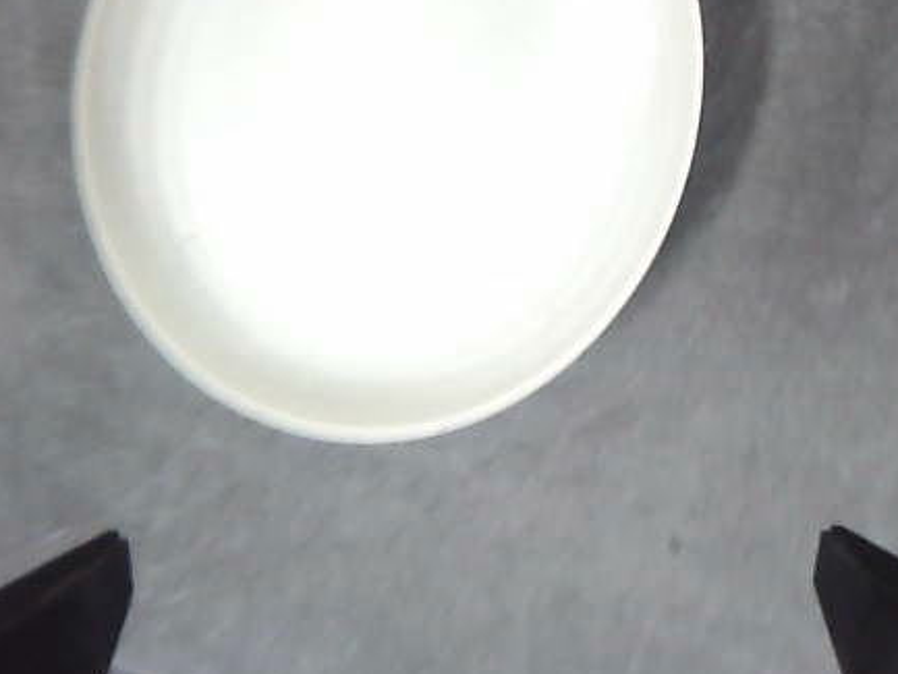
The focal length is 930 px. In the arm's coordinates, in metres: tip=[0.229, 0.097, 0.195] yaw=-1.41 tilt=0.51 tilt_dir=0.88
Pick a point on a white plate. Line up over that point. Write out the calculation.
White plate: pixel (390, 121)
Going straight down, the gripper lands at: (666, 435)
Error right in the image ≈ -0.089 m
Error up in the image ≈ 0.101 m
Image right, in the arm's axes = (cos(yaw), sin(yaw)) = (cos(-1.41), sin(-1.41)) = (0.160, -0.987)
Image up, in the arm's axes = (-sin(yaw), cos(yaw)) = (0.987, 0.160)
Move = error right × image right + error up × image up = -0.089 × (0.160, -0.987) + 0.101 × (0.987, 0.160) = (0.085, 0.104) m
Target = tip + move = (0.229, 0.097) + (0.085, 0.104) = (0.314, 0.201) m
Length of the move = √(0.085² + 0.104²) = 0.134 m
Lined up before the move (within 0.02 m)? 0.134 ≥ 0.02, so no
